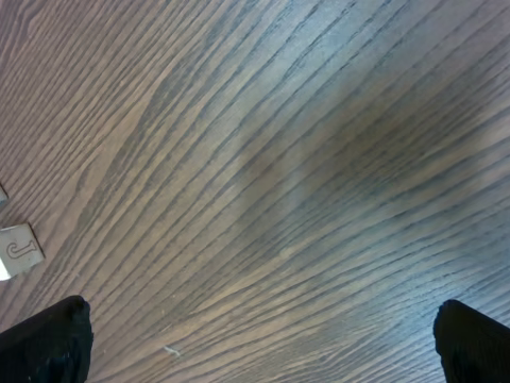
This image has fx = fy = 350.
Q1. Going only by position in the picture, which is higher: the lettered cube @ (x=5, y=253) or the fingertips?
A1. The lettered cube @ (x=5, y=253).

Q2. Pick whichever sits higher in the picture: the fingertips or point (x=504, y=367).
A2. The fingertips.

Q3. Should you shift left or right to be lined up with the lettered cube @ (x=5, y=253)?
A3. Left.

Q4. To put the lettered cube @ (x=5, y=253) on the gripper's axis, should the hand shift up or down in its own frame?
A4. Down.

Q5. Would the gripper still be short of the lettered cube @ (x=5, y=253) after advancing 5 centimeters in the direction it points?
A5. Yep.

